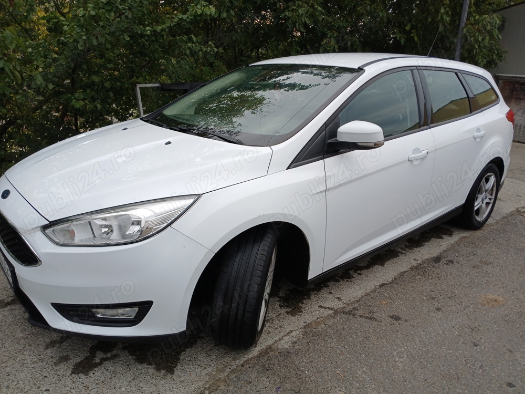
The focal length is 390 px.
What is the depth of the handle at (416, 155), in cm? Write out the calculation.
Edges: (408, 159), (428, 152)
Physical size ≈ 13.9 cm
Size in the image = √((428 - 408)² + (159 - 152)²) = 21 px
Depth = focal length · physical size / size in the image = 390 · 13.9 / 21 = 258.1 cm
